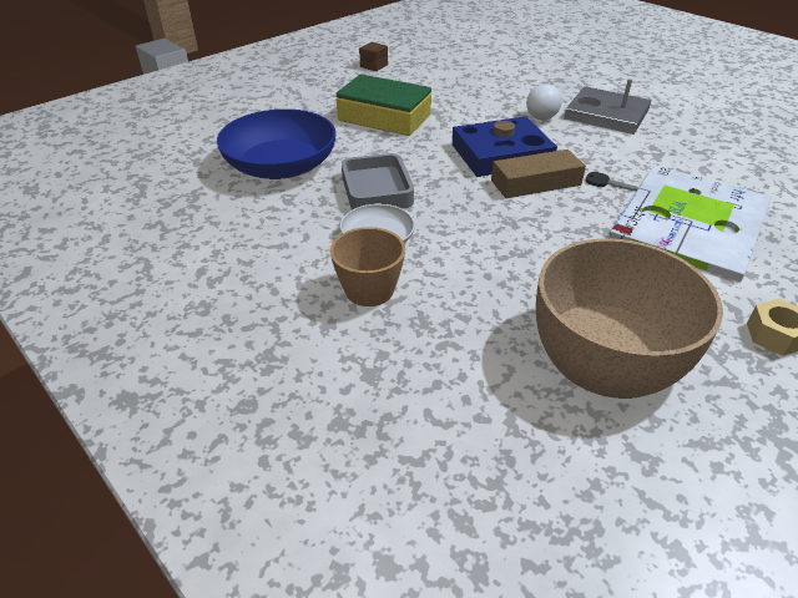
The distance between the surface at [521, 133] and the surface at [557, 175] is 0.087m.
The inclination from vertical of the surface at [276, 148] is 90°.
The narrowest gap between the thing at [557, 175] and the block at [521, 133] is 0.012m.
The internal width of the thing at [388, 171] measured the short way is 0.056m.
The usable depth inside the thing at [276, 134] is 0.028m.
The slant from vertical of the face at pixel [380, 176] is 90°.
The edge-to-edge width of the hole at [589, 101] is 0.029m.
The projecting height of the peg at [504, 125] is 0.008m.
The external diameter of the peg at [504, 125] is 0.024m.
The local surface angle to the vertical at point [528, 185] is 0°.
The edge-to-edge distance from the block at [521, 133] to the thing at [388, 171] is 0.076m.
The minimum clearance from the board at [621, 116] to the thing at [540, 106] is 0.008m.
